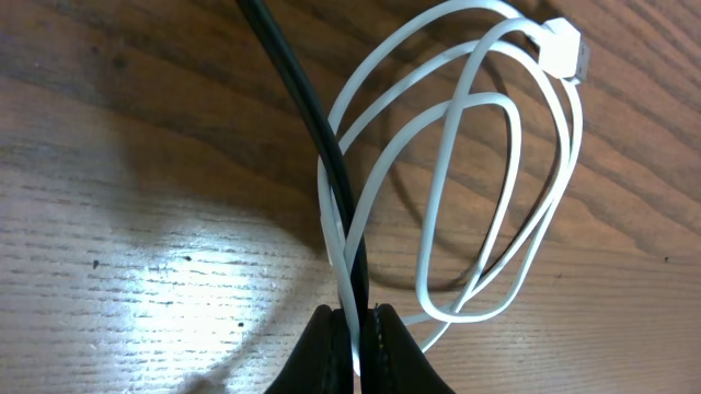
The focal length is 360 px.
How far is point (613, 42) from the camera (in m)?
0.124
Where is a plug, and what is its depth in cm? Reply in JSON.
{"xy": [563, 56], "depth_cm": 11.1}
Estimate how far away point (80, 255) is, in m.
0.088
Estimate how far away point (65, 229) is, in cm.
8.5
